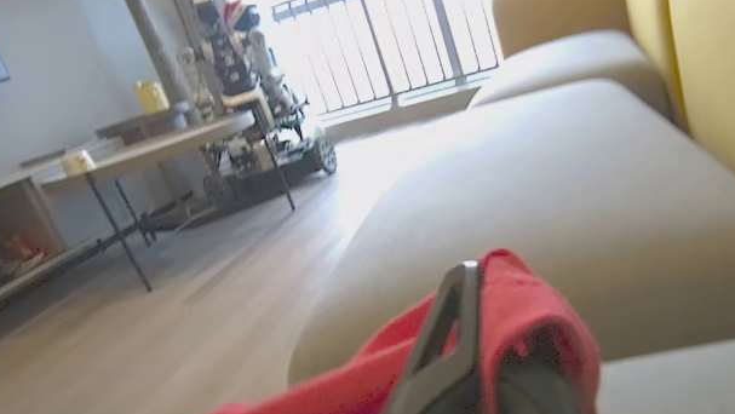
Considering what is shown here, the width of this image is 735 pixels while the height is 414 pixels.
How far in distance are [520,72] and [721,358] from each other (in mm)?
1589

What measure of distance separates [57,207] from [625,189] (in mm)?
2422

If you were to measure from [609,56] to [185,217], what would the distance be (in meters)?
2.100

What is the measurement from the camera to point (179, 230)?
291.4 centimetres

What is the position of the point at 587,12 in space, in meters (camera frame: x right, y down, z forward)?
(0.861, -0.764, 2.235)

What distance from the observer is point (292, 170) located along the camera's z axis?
294.2 cm

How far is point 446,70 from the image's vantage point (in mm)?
3506

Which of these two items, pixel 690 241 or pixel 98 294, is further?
pixel 98 294

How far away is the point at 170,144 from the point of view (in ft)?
7.036

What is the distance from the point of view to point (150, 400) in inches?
57.56

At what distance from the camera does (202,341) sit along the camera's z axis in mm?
1650

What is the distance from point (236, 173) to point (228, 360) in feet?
5.038

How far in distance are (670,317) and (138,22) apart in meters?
3.305

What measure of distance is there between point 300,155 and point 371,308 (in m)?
2.285

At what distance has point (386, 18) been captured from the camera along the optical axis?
139.31 inches

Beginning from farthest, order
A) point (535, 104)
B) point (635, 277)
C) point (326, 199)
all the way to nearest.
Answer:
point (326, 199) > point (535, 104) > point (635, 277)

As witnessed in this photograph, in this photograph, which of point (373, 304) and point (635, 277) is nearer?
point (635, 277)

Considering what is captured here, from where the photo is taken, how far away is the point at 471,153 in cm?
105.0

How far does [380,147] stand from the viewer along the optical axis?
10.275 feet

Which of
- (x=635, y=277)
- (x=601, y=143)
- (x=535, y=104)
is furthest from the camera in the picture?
(x=535, y=104)

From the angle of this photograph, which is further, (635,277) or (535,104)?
(535,104)

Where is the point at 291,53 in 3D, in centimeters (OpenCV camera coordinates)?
(-46.8, -96.7, 390.0)

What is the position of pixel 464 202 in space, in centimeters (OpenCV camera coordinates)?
(13.2, -0.5, 80.9)
